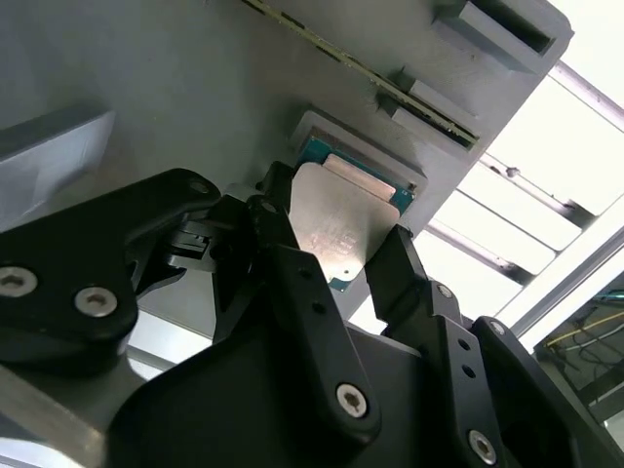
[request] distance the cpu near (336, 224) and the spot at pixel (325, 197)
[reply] The distance is about 1.2 centimetres.
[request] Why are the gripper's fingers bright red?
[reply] The gripper's fingers are black, not bright red.
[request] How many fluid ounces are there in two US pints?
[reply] There are 32 US fluid ounces in two US pints.
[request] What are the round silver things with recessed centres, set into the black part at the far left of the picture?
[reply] Screws
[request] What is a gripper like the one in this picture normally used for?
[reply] It is used for grasping, holding and moving objects.
